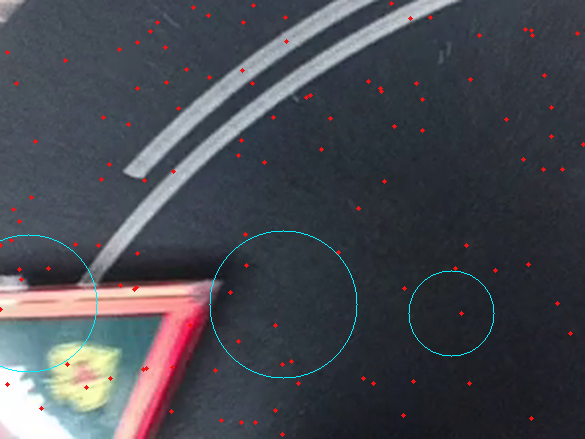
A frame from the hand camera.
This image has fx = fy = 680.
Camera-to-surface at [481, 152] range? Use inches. Roughly 4.3 inches from the viewpoint.
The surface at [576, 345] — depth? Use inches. 4.1 inches or so.
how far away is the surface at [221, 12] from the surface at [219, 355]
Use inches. 2.4 inches
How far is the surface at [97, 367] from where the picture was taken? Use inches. 4.6 inches.
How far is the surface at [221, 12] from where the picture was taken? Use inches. I'd say 4.6 inches.
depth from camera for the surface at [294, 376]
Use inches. The camera is 4.5 inches from the surface at [294, 376].
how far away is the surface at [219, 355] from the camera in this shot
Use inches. Roughly 4.6 inches from the viewpoint.
